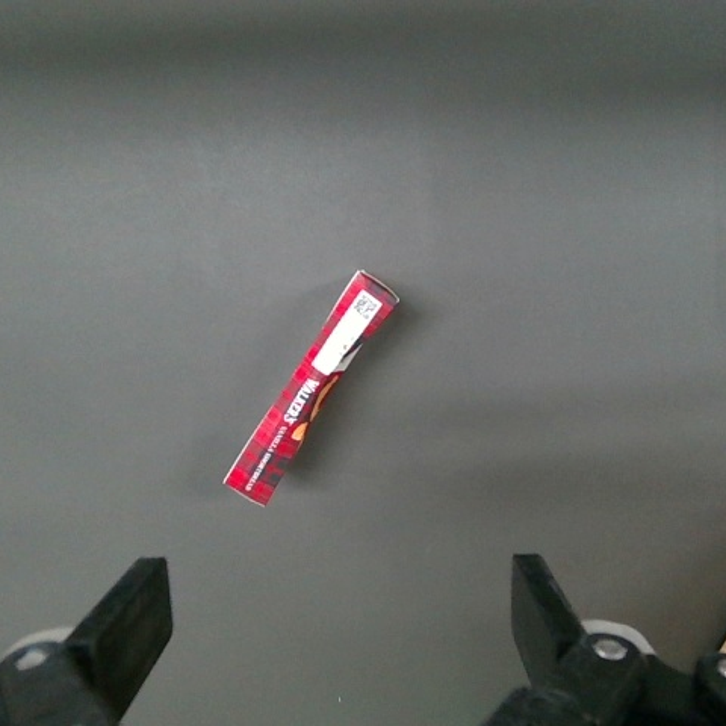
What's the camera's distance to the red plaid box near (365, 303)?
478 millimeters.
